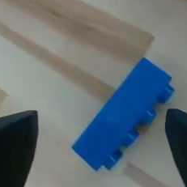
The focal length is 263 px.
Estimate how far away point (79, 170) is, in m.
0.177
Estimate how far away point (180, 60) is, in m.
0.171
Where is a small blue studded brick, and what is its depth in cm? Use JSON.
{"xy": [125, 116], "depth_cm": 14.5}
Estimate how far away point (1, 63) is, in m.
0.208
